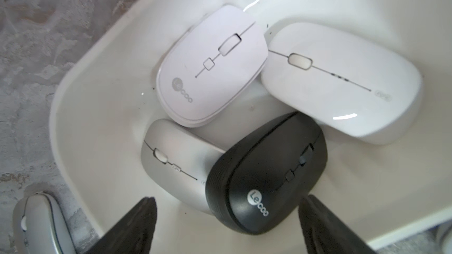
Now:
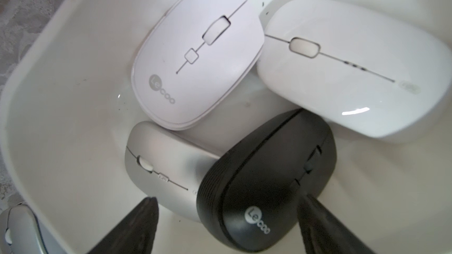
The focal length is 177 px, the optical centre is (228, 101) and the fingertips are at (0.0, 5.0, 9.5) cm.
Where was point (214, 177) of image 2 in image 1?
[222, 165]
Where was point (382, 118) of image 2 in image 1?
[362, 121]
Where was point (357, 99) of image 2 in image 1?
[342, 105]
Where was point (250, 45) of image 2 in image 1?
[256, 57]
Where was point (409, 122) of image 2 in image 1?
[384, 124]
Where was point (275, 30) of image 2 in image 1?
[277, 46]
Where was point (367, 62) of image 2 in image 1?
[350, 74]
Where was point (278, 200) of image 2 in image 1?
[275, 186]
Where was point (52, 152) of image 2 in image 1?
[87, 138]
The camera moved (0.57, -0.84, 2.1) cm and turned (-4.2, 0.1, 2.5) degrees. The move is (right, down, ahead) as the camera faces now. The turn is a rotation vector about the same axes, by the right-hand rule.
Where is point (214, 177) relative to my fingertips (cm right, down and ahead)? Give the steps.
Match in image 1: (222, 165)
Lens distortion: small
With the camera's turn undone = (222, 165) rotated by (4.2, -0.1, -2.5) degrees = (224, 151)
Parallax in y = 151 - 177 = -26 px
Pixels from centre = 151 - 101 = 50 px
Depth = (focal length * move down - pixels from centre * move ahead) / parallax = (177 * (-0.84) - 50 * 2.1) / (-26) = (-148.68 - 105) / (-26) = -253.68 / (-26) = 9.8 cm
Right of the camera ≈ -0.7 cm
Down from the camera ≈ 3.9 cm
From the fingertips = (right, down, depth) - fingertips = (-0.7, 3.9, 9.8) - (0.0, 5.0, 9.5) = (-0.7, -1.1, 0.3) cm
Between the fingers? maybe
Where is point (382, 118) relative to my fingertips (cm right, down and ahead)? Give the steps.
Match in image 1: (362, 121)
Lens distortion: small
With the camera's turn undone = (362, 121) rotated by (4.2, -0.1, -2.5) degrees = (361, 102)
Parallax in x = 361 - 382 = -21 px
Pixels from centre = 361 - 228 = 133 px
Depth = (focal length * move right - pixels from centre * move ahead) / parallax = (177 * 0.57 - 133 * 2.1) / (-21) = (100.89 - 279.3) / (-21) = -178.41 / (-21) = 8.5 cm
Right of the camera = (x - centre x) * depth / focal length = (382 - 228) * 8.5 / 177 = 7.4 cm
Down from the camera = (y - centre y) * depth / focal length = (118 - 101) * 8.5 / 177 = 0.8 cm
From the fingertips = (right, down, depth) - fingertips = (7.4, 0.8, 8.5) - (0.0, 5.0, 9.5) = (7.4, -4.2, -1.0) cm
Between the fingers? no
